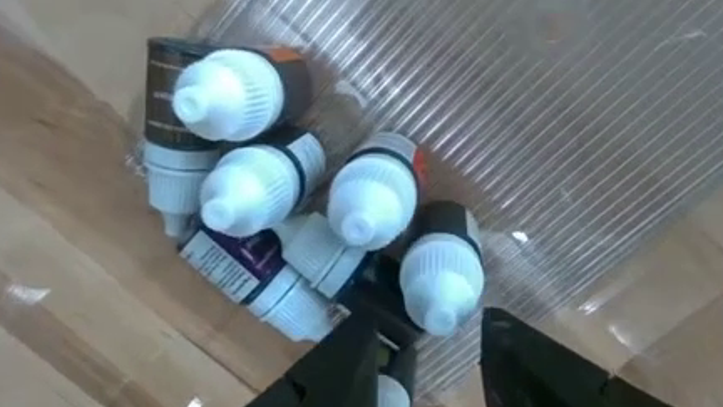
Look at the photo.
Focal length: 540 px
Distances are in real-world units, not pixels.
Point (648, 149) lies at a distance from point (287, 238) of about 9.2 cm.
Point (444, 324) appears at a camera distance of 10.5 cm.
Relative to the camera, point (287, 238) sits at a depth of 13.2 cm.
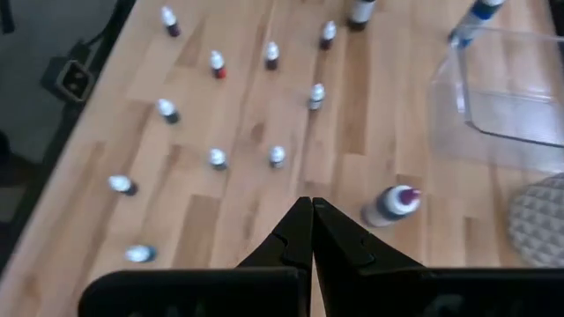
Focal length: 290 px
Point (251, 210) lies at a distance from point (475, 230) of about 29.0 cm.
Point (126, 68) appears at a camera distance of 42.9 cm.
Relative to the camera, point (35, 237) sits at a depth of 33.7 cm.
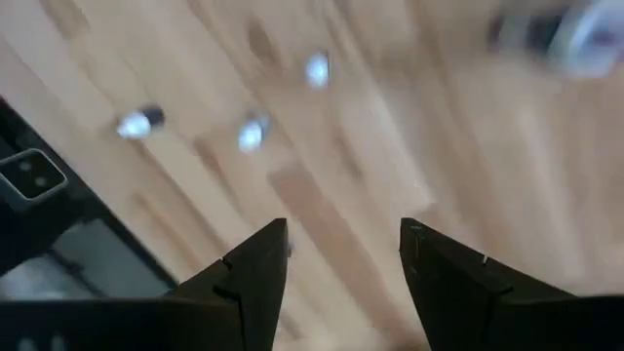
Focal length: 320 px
Point (234, 189) lies at a distance from point (335, 219) of about 10.5 cm.
Point (292, 34) appears at a camera distance of 24.8 cm.
Relative to the camera, point (358, 229) sits at a depth of 31.6 cm.
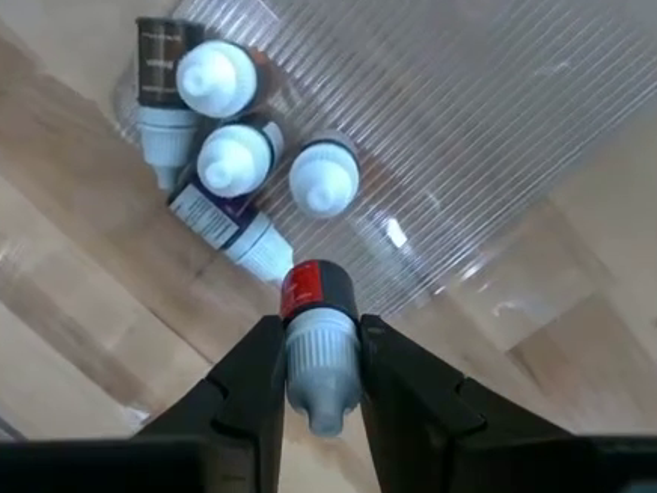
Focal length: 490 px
Point (327, 232) lies at a distance from point (321, 11) of about 6.9 cm.
Point (589, 377) appears at a camera distance of 18.6 cm.
Relative to the camera, point (309, 251) sits at a depth of 17.2 cm.
